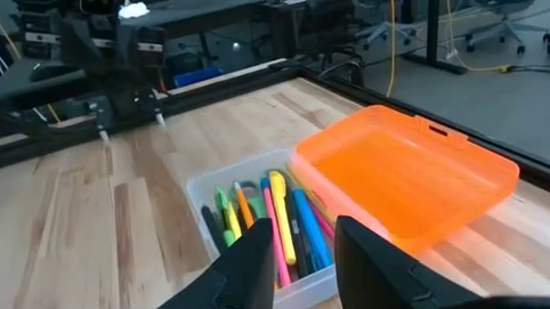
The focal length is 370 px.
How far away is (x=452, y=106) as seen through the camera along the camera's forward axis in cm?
269.1

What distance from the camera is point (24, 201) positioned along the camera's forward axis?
52.3cm

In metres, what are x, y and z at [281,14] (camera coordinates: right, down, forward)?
(0.043, -0.978, 2.609)

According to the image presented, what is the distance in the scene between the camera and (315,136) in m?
0.461

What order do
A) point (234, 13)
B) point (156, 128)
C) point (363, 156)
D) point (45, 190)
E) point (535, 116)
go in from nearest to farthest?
point (363, 156), point (45, 190), point (156, 128), point (234, 13), point (535, 116)

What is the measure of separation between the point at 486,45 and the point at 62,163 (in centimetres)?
409.0

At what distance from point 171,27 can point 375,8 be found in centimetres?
322.5

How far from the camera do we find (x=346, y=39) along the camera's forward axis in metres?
3.768

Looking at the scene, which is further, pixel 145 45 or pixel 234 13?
pixel 234 13

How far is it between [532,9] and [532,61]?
3.550 feet

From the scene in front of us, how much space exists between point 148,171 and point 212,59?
144.25 inches

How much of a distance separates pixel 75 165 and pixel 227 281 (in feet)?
2.053

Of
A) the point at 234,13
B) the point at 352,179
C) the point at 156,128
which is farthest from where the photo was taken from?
the point at 234,13

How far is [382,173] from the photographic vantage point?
0.412 meters

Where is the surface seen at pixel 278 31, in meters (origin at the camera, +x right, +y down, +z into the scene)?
(0.029, -0.925, 2.808)

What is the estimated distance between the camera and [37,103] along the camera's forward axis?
94.6 cm

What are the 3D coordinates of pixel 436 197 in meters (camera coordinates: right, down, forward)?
(0.156, 0.042, 0.357)

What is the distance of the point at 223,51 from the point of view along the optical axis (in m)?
4.090

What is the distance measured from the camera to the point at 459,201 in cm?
34.5

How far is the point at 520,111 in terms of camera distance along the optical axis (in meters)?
2.461

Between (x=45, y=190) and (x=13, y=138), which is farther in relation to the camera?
(x=13, y=138)

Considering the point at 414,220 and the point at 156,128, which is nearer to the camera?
the point at 414,220

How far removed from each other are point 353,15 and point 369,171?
3555mm
